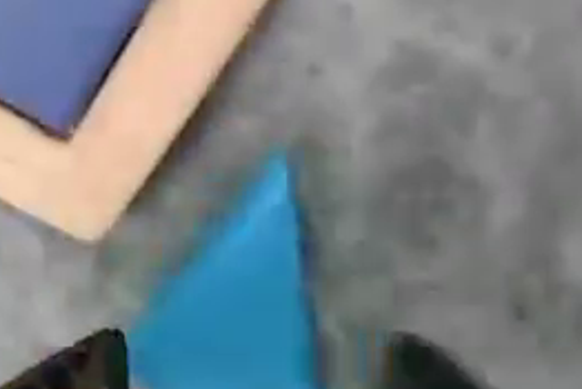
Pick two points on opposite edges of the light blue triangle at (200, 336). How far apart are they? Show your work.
Real span ~ 2.3 cm
Edge pixels: (130, 345), (311, 322)
Span in the image = sqrt((311 - 130)**2 + (345 - 322)**2) = 182 px
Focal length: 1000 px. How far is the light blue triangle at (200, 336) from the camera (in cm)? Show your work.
Depth = focal length * real span / span in the image = 1000 * 2.3 / 182 = 12.6 cm
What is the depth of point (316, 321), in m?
0.131
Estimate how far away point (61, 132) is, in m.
0.112
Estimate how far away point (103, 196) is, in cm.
11.6
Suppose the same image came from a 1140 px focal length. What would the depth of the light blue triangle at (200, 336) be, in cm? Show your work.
Depth = focal length * real span / span in the image = 1140 * 2.3 / 182 = 14.4 cm
